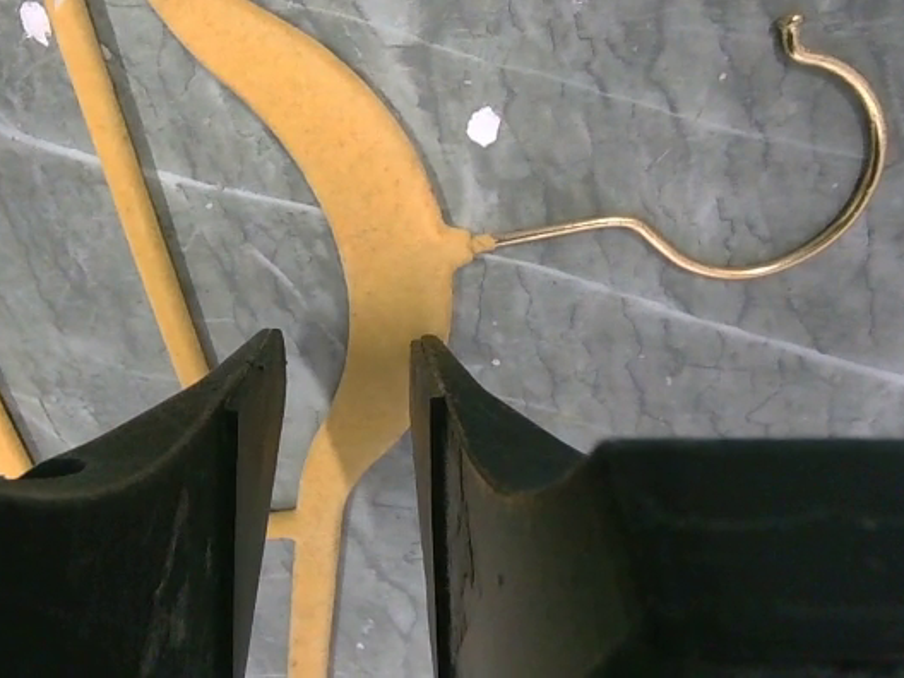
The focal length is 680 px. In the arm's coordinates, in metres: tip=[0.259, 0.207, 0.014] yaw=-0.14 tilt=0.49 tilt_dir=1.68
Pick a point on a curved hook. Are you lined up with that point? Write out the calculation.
Curved hook: at (790, 26)
Where the gripper would land: (365, 321)
Offset right in the picture ~ 0.078 m
Offset up in the picture ~ 0.067 m
Picture right, in the arm's axes = (cos(yaw), sin(yaw)) = (cos(-0.14), sin(-0.14)) = (0.990, -0.140)
Picture up, in the arm's axes = (-sin(yaw), cos(yaw)) = (0.140, 0.990)
Move = offset right * picture right + offset up * picture up = 0.078 * (0.990, -0.140) + 0.067 * (0.140, 0.990) = (0.087, 0.055) m
Target = tip + move = (0.259, 0.207) + (0.087, 0.055) = (0.346, 0.262) m
Distance to move = sqrt(0.087**2 + 0.055**2) = 0.103 m
Lined up (within 0.02 m)? 0.103 >= 0.02, so no
